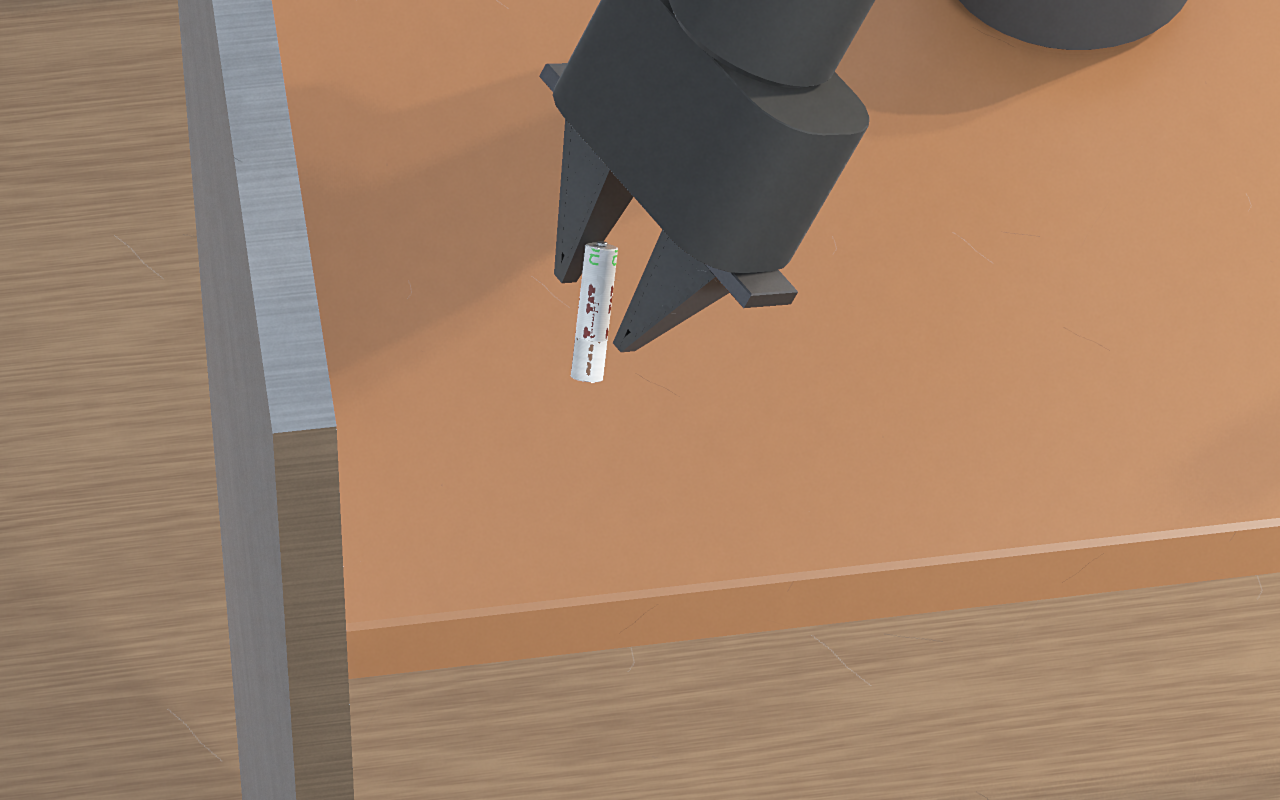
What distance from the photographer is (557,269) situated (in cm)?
139.6

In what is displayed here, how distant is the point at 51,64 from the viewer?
278.1 cm

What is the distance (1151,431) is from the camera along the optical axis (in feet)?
4.93

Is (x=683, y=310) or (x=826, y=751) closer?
(x=683, y=310)

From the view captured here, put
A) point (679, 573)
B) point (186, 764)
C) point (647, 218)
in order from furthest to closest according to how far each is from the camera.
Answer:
1. point (186, 764)
2. point (647, 218)
3. point (679, 573)

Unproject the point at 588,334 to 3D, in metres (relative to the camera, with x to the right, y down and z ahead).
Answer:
(-0.017, -0.021, 1.387)

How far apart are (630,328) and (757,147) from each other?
95 mm

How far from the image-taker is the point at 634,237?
5.107 ft

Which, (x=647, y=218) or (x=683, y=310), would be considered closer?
(x=683, y=310)

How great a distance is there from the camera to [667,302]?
1.36 m

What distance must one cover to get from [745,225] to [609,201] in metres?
0.07

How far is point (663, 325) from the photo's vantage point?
53.80 inches

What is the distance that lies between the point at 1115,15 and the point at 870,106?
0.322ft

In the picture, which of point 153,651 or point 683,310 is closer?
point 683,310

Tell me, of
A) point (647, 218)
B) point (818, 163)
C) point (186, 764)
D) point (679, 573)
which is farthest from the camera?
point (186, 764)

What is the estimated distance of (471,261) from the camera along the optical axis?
154.7 centimetres

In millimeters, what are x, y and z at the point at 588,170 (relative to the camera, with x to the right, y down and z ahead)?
(-16, -73, 1375)

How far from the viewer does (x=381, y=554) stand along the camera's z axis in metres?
1.46

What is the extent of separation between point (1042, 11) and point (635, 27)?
12.38 inches

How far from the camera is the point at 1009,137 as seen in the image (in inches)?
62.76

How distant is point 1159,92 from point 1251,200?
0.06 meters

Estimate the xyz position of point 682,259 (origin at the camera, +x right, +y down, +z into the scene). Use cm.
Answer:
(1.3, -4.4, 134.7)

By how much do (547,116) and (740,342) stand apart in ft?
0.43
